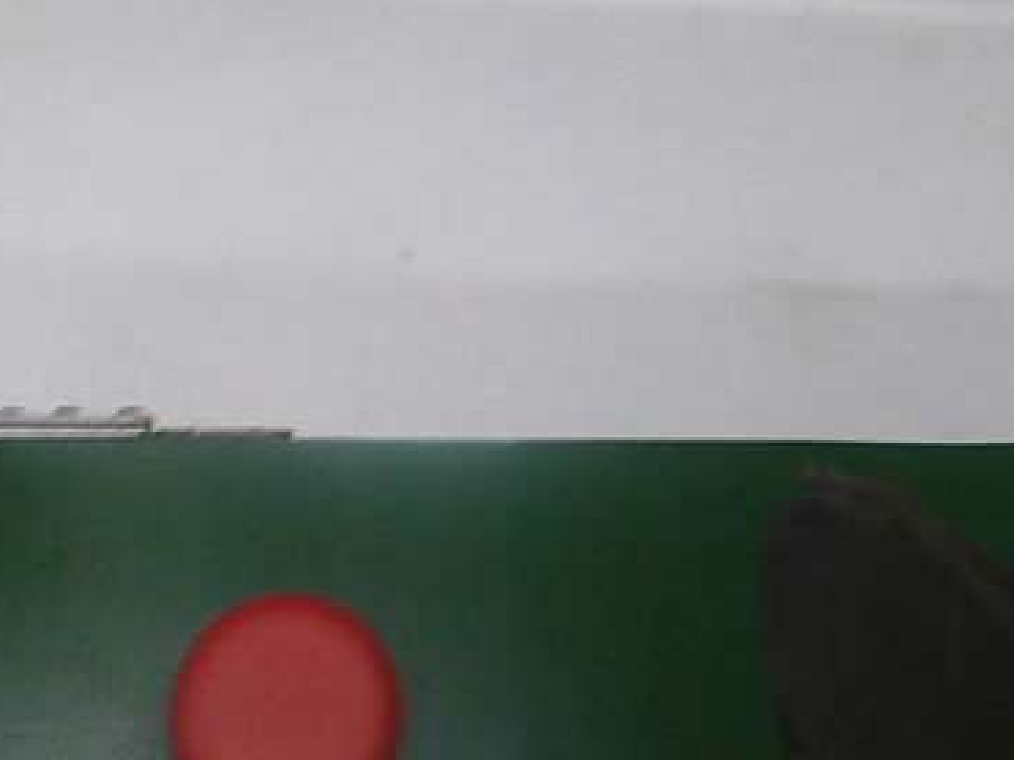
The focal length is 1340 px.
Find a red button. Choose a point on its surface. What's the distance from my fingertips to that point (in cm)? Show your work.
Where the fingertips would meet: at (306, 650), depth ≈ 11.6 cm
Red button: at (288, 717), depth ≈ 23.6 cm
Forward = object depth - fingertip depth = 23.6 - 11.6 = 12.0 cm
Right of the fingertips ≈ -0.4 cm
Down from the fingertips ≈ 4.6 cm
Distance = √(forward² + right² + down²) = √(12.0² + (-0.4)² + 4.6²) = 12.9 cm
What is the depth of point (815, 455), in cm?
32.3
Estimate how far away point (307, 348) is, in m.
0.395
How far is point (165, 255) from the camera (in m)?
0.406
